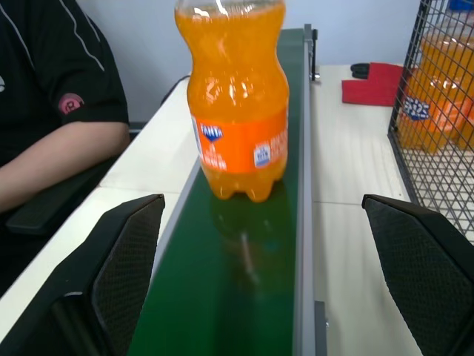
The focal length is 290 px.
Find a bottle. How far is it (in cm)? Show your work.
Location: (238, 111)
Edges: (188, 102), (289, 98)
Apparent size = √((289 − 188)² + (102 − 98)²) = 101 px
Physical size ≈ 6.1 cm
Depth = focal length × physical size ÷ apparent size = 290 × 6.1 ÷ 101 = 17.5 cm
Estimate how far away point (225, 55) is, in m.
0.154
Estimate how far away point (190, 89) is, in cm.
17.6
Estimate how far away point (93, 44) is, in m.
0.519
